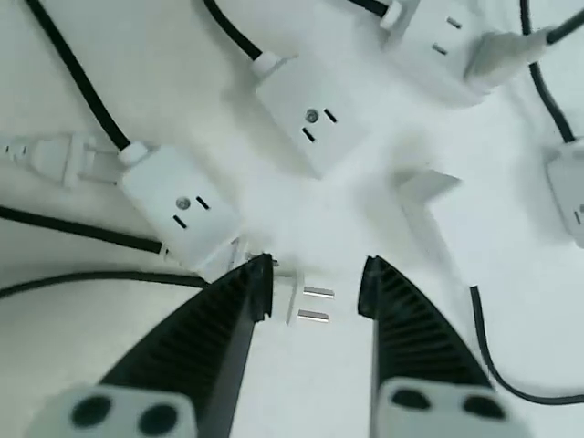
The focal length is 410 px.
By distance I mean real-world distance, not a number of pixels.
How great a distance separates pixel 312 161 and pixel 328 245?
44 mm

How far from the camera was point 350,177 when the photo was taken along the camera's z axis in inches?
7.65

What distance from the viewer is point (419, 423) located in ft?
0.232

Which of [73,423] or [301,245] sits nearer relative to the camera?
[73,423]

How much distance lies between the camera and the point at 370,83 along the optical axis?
0.189m

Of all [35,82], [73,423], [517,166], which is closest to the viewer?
[73,423]

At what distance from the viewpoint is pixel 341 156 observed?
17.8cm

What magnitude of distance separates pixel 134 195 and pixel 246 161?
2.05 inches

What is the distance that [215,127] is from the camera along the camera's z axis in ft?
0.604

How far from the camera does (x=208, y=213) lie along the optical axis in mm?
168

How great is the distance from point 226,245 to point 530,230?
0.150 meters

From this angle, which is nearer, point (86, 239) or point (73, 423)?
point (73, 423)

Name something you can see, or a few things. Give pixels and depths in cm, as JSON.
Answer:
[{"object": "socket", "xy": [183, 203], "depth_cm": 16.6}]

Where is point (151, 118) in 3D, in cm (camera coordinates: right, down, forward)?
(-5.9, -4.1, 18.1)

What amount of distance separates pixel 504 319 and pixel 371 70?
0.143m

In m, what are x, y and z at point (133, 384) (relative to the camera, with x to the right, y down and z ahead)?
(-0.030, 0.034, 0.082)

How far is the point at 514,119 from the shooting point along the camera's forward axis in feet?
0.647

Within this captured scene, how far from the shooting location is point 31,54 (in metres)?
0.171
